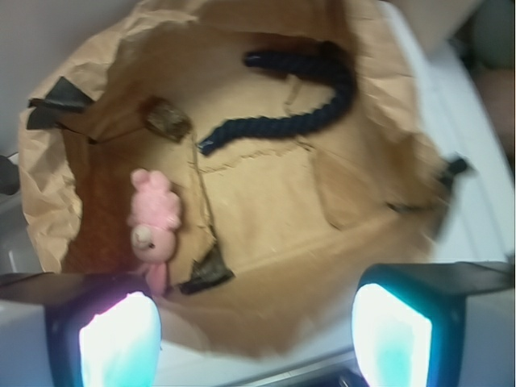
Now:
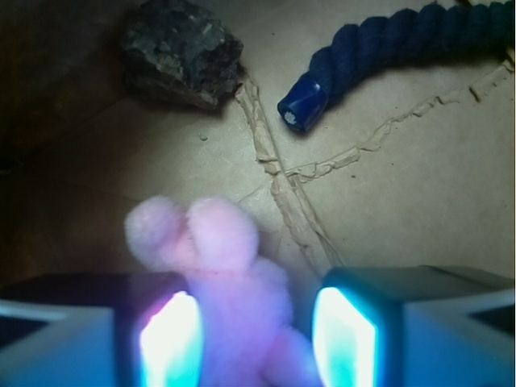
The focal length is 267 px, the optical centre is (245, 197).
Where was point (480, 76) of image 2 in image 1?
[284, 146]
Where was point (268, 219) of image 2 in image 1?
[186, 183]
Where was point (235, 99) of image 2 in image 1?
[185, 138]
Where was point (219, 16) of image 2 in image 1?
[187, 102]
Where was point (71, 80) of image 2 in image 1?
[126, 117]
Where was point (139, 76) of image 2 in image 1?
[151, 125]
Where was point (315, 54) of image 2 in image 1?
[214, 128]
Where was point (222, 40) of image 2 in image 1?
[181, 121]
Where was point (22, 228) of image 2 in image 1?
[95, 168]
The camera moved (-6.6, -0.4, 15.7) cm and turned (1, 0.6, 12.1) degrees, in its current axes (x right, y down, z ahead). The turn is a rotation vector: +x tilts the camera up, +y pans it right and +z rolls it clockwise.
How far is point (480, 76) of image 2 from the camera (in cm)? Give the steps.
Match in image 1: (284, 146)
Lens distortion: too large to triangulate
Estimated depth: about 9.0 cm
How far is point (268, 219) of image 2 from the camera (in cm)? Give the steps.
Match in image 1: (186, 183)
Lens distortion: small
With the camera's turn undone = (186, 183) rotated by (-1, -0.6, -12.1) degrees = (182, 201)
Parallax in x = 182 - 268 = -86 px
Pixels from centre = 182 - 245 = -63 px
Depth = (focal length * move right - pixels from centre * move ahead) / parallax = (267 * (-6.6) - (-63) * 15.7) / (-86) = (-1762.2 - (-989.1)) / (-86) = -773.1 / (-86) = 9.0 cm
